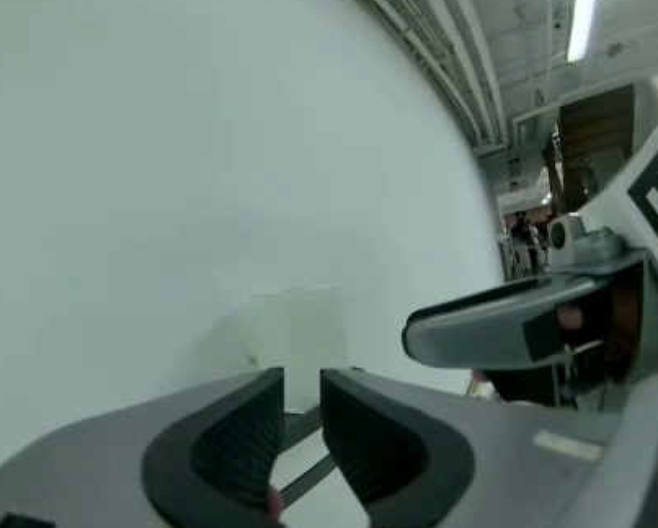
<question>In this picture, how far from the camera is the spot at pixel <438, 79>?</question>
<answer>Approximately 177.6 cm.</answer>
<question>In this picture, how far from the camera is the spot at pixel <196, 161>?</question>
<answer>Approximately 24.4 cm.</answer>
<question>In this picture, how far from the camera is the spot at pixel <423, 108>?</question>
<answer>Approximately 123.5 cm.</answer>
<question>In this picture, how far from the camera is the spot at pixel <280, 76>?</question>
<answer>Approximately 37.9 cm.</answer>
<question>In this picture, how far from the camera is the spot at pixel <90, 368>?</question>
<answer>Approximately 14.2 cm.</answer>
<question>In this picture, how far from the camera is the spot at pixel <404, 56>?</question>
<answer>Approximately 124.5 cm.</answer>
